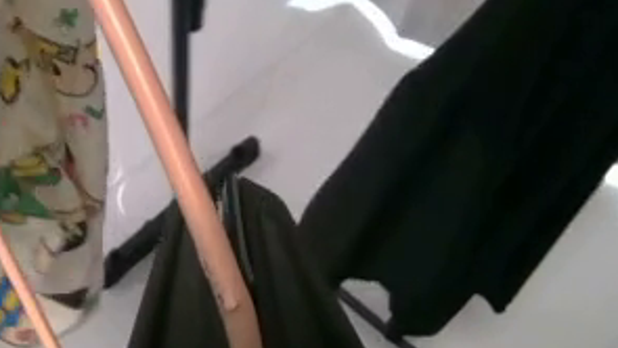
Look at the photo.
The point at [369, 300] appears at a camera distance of 47.7 inches.
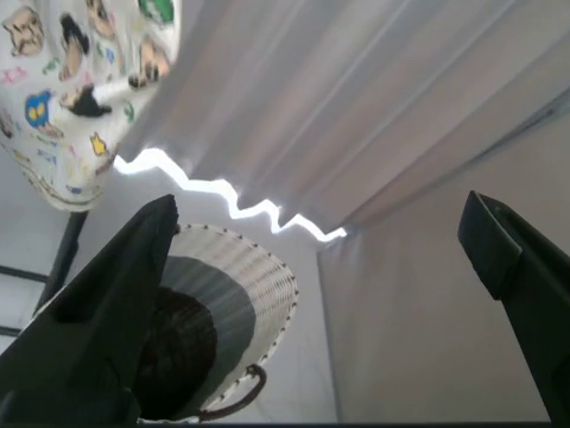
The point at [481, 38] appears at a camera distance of 43.3 inches.
